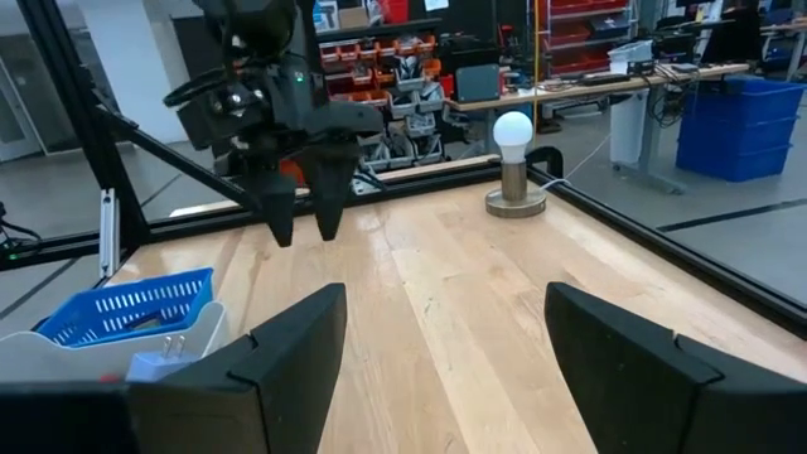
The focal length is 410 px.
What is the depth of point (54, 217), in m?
3.351
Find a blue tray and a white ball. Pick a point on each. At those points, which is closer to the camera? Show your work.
Blue tray: pixel (153, 307), depth ~ 50.2 cm
White ball: pixel (513, 125), depth ~ 60.9 cm
Comparison: 50.2 < 60.9
Closer to the camera: blue tray
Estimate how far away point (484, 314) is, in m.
0.429
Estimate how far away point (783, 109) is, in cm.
262.1
